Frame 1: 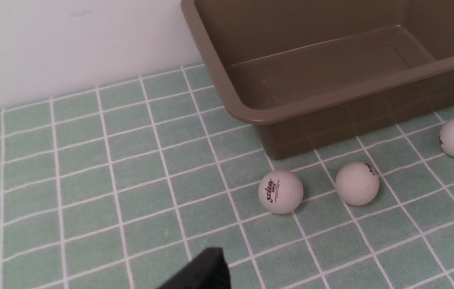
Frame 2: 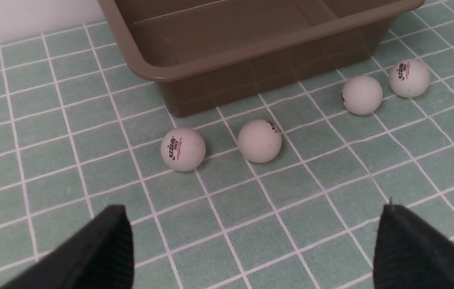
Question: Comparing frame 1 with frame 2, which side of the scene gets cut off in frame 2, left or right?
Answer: left

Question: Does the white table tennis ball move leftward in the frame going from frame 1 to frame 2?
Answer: yes

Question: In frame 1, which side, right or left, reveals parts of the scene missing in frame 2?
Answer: left

